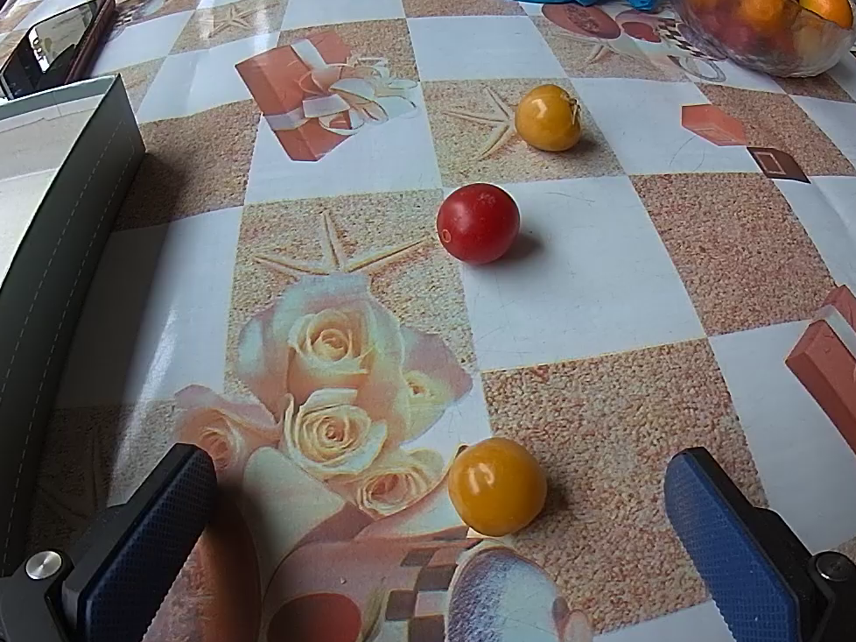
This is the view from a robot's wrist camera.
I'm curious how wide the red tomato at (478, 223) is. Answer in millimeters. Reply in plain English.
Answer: Measured across, the red tomato at (478, 223) comes to 22mm.
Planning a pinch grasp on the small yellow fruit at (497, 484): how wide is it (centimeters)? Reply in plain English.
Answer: The small yellow fruit at (497, 484) measures 1.9cm across.
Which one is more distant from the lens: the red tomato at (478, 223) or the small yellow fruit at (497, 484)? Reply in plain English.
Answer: Checking the red tomato at (478, 223) against the small yellow fruit at (497, 484), the farther from the camera turns out to be the red tomato.
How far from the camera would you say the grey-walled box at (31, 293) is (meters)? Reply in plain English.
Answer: The distance between the lens and the grey-walled box at (31, 293) is 0.112m.
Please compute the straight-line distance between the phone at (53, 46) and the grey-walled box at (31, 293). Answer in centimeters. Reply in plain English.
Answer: The Euclidean distance from the phone at (53, 46) to the grey-walled box at (31, 293) measures 24.9cm.
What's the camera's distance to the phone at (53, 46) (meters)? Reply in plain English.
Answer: The phone at (53, 46) lies at roughly 0.249m from the camera.
